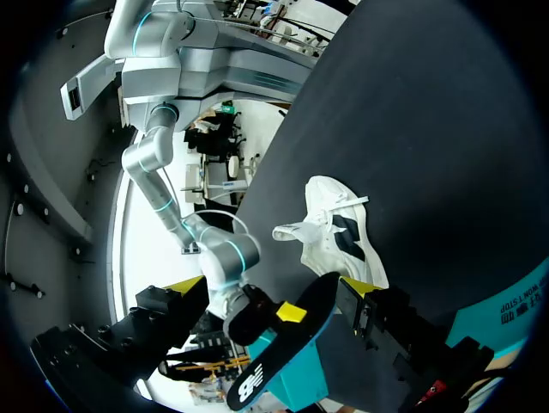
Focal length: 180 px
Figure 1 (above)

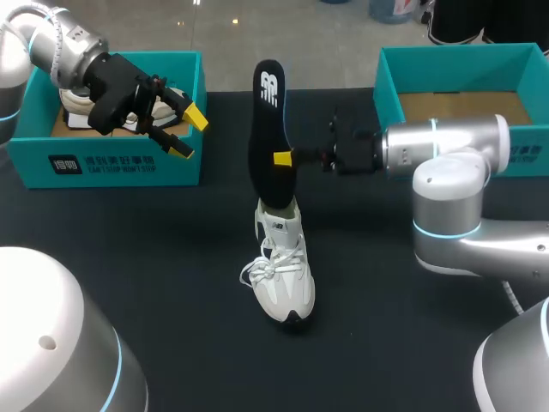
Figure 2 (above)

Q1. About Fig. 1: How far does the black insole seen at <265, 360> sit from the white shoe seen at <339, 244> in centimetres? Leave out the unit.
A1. 21.1

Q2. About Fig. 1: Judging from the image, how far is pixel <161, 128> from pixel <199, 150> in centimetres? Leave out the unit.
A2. 280.7

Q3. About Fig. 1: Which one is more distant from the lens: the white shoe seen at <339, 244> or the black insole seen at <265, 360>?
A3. white shoe

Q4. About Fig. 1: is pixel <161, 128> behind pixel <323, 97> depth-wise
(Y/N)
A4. Y.

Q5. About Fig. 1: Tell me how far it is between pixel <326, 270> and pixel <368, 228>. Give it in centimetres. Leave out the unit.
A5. 11.5

